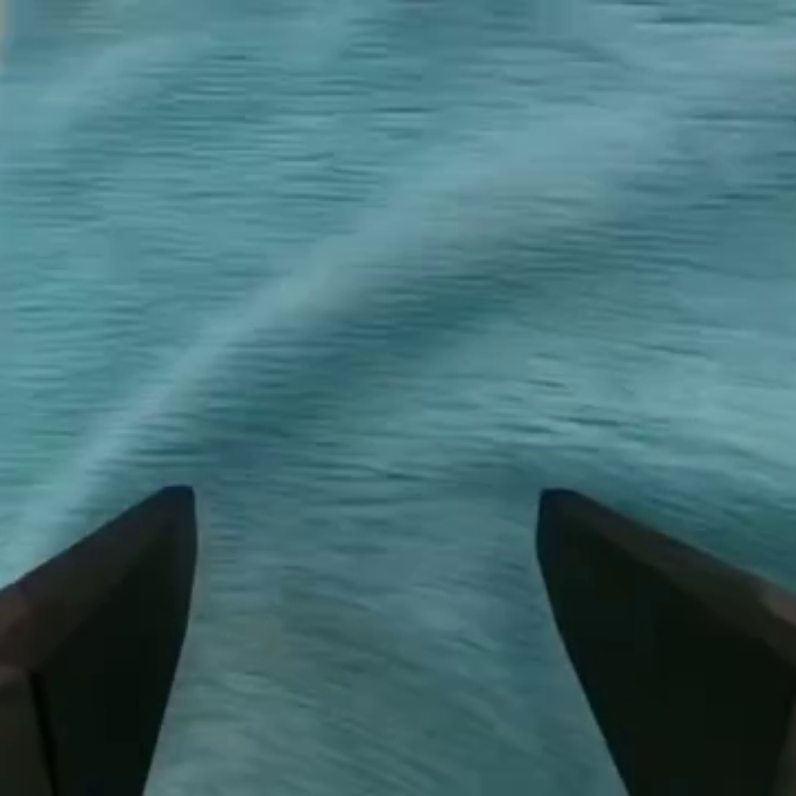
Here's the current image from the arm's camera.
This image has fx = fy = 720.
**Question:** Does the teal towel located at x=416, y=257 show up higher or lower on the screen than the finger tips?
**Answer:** Higher.

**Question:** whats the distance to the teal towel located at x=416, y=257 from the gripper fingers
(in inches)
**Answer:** 1.8 in.

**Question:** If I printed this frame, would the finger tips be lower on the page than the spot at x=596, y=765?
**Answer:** No.

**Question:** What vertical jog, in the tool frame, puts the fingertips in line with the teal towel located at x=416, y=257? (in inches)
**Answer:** 1.4 in up.

